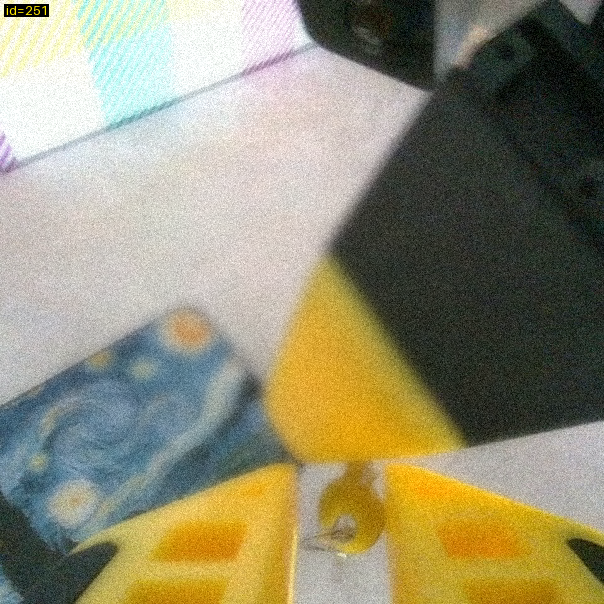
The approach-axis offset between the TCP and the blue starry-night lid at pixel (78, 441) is thirteen centimetres.
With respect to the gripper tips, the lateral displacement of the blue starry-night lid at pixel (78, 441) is fourteen centimetres to the left.
